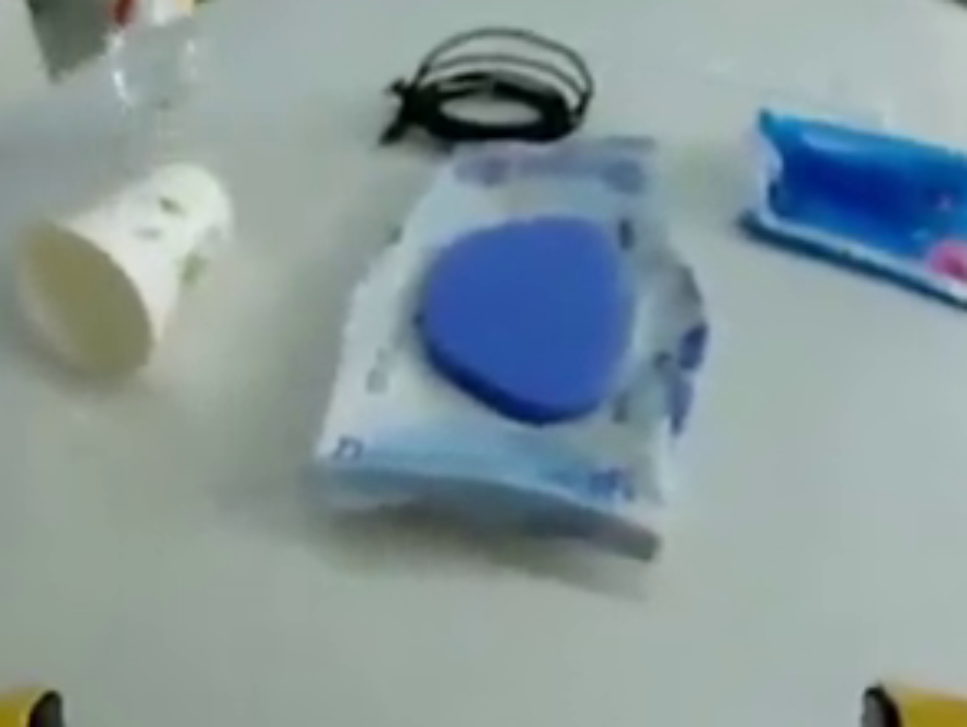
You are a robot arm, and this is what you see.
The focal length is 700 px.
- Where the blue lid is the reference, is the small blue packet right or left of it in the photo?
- Right
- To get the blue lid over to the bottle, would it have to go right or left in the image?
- Left
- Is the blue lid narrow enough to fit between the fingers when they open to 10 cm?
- Yep
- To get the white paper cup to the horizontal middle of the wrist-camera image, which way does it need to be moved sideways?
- Right
